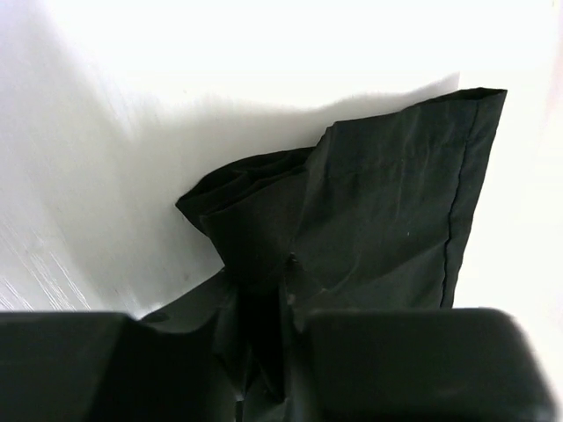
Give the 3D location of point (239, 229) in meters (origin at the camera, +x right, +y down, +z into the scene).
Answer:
(-0.015, 0.005, 0.117)

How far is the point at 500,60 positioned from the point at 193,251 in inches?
9.98

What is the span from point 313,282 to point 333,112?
88mm

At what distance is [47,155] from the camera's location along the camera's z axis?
92 millimetres

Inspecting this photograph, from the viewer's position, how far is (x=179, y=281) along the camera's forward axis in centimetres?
13.4

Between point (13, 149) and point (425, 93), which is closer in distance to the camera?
point (13, 149)

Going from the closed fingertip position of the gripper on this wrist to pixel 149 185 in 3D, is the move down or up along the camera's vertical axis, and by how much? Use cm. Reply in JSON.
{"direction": "up", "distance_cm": 2.6}

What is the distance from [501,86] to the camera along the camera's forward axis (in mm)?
262

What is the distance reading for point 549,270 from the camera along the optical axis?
0.415 metres

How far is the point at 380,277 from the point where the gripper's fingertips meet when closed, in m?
0.089

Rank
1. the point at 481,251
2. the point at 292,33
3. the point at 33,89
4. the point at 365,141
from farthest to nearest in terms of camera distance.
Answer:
1. the point at 481,251
2. the point at 365,141
3. the point at 292,33
4. the point at 33,89

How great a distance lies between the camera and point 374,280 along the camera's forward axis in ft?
0.672

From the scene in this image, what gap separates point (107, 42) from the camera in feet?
0.302

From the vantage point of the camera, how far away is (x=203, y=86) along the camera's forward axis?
11.3 cm

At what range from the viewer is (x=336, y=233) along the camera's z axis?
0.172m

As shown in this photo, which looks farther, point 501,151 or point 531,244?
point 531,244

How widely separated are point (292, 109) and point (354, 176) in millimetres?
50

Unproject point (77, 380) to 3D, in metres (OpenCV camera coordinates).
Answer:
(-0.018, 0.015, 0.030)

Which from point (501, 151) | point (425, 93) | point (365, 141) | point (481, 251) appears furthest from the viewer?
point (481, 251)

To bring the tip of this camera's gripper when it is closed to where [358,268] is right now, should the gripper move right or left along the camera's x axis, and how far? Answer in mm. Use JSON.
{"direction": "right", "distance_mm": 47}

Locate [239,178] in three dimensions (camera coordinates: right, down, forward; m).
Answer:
(-0.016, -0.014, 0.126)

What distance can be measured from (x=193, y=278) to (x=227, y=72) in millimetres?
79

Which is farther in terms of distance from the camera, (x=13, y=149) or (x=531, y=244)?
(x=531, y=244)

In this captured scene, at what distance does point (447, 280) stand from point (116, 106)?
9.84 inches

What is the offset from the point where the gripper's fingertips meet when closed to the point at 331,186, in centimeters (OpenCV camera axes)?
(2.8, -3.0, 1.3)

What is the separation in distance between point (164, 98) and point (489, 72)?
0.775 ft

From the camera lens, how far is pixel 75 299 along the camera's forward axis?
111 mm
